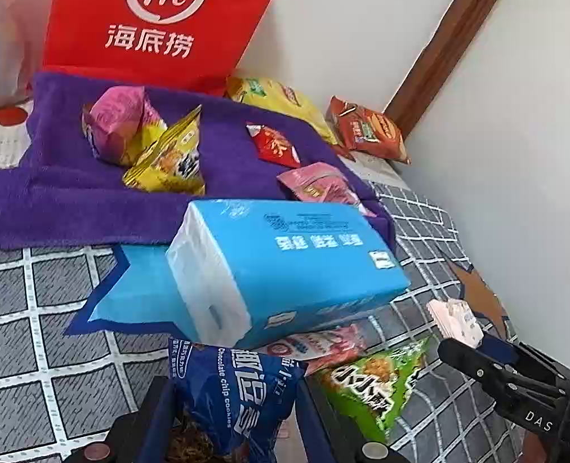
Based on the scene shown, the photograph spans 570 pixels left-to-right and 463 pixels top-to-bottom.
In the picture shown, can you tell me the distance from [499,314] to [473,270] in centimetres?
9.4

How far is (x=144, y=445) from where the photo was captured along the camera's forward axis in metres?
0.064

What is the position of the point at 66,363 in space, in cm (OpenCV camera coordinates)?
(-11.2, 6.5, 14.3)

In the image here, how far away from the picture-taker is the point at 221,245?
18.2cm

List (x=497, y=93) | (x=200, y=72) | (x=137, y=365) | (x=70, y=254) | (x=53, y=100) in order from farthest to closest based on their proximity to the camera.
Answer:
(x=497, y=93)
(x=200, y=72)
(x=53, y=100)
(x=70, y=254)
(x=137, y=365)

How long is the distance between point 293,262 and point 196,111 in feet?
0.395

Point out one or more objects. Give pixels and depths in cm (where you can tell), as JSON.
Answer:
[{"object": "green snack packet", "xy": [374, 386], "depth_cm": 18.9}, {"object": "blue tissue pack", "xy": [285, 266], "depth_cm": 19.2}, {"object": "red paper bag", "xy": [161, 1]}, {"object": "purple towel", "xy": [59, 198], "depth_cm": 17.5}, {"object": "blue chocolate chip cookie packet", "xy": [229, 413], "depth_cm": 9.3}]

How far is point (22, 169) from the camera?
0.166 metres

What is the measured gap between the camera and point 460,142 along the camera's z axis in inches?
26.04

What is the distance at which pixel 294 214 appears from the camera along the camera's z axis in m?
0.232

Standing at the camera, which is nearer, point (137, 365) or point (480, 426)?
point (137, 365)

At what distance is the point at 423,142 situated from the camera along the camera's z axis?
73.3 centimetres

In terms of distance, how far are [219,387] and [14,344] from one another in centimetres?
12.6

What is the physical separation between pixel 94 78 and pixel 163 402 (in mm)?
355

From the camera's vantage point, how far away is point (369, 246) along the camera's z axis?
0.254 meters

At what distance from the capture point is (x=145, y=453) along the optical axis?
6.2 cm

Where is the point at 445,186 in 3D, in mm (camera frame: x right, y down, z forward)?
(348, -109, 696)

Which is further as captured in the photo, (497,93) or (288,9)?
(497,93)
